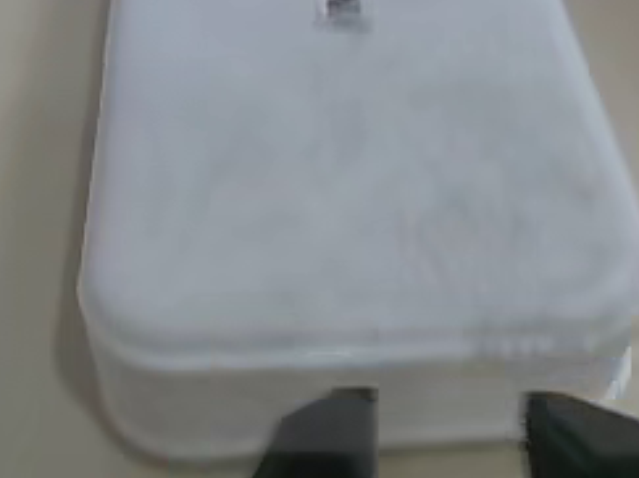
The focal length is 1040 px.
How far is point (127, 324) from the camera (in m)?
0.133
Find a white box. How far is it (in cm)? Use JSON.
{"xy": [364, 185], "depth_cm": 14.4}
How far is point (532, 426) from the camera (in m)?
0.093
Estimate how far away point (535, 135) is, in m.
0.152
